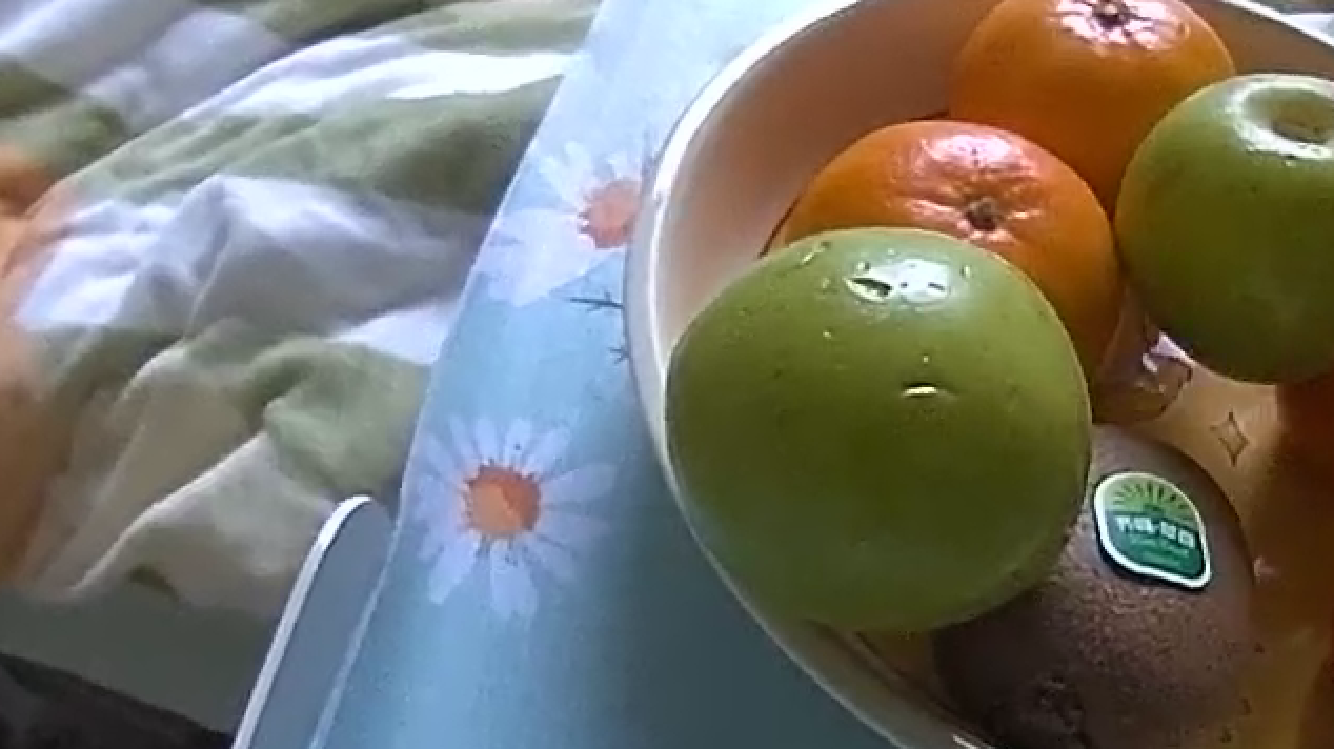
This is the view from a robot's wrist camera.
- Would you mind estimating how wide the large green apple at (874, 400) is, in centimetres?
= 5.3
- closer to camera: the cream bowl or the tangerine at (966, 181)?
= tangerine
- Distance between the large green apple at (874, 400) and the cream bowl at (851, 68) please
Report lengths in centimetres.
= 13.1
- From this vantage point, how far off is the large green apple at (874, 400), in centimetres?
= 14.9
